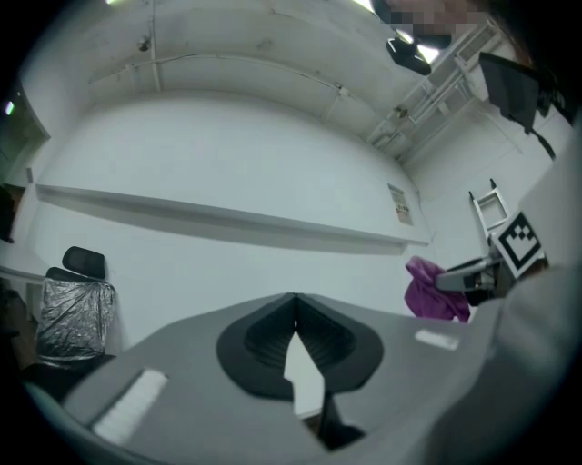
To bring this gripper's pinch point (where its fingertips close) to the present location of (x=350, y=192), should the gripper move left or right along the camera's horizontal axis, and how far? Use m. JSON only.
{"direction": "right", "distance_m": 0.400}

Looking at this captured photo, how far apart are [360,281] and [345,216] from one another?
47.5 centimetres

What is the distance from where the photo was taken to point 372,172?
3.844 feet

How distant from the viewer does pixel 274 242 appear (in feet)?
2.502

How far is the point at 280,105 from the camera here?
107.9 cm

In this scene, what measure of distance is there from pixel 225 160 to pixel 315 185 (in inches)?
21.53

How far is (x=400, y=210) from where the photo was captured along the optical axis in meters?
1.141

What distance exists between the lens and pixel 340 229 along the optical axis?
0.806 m

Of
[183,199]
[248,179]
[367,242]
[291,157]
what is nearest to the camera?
[183,199]

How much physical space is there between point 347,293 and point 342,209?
0.553 metres

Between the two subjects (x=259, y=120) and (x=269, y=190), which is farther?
(x=259, y=120)

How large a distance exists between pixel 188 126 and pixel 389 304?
2.006 m

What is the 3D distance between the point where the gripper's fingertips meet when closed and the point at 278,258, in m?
0.651

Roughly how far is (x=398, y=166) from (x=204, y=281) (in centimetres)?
246.7

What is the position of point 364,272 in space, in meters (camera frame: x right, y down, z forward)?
(0.514, 0.326, 0.904)

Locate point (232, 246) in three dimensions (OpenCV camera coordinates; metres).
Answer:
(-0.322, 0.097, 0.682)

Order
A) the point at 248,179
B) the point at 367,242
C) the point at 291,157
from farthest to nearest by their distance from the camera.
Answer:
1. the point at 367,242
2. the point at 291,157
3. the point at 248,179

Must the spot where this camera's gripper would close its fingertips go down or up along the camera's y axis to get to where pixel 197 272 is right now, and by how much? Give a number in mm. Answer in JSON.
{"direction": "down", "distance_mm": 171}

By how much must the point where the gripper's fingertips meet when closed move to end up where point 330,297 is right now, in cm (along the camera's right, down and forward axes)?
(21.7, 36.8, 65.3)

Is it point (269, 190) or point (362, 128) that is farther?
point (362, 128)

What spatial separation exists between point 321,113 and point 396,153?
126.4cm

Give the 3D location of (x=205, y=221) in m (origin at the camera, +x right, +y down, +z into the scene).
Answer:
(-0.477, -0.039, 0.672)

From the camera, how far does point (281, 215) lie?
66.4 cm

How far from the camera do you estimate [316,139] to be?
1.031 metres

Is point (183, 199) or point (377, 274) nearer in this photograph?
point (183, 199)

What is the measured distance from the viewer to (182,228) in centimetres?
61.5

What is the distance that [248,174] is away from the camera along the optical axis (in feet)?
2.247
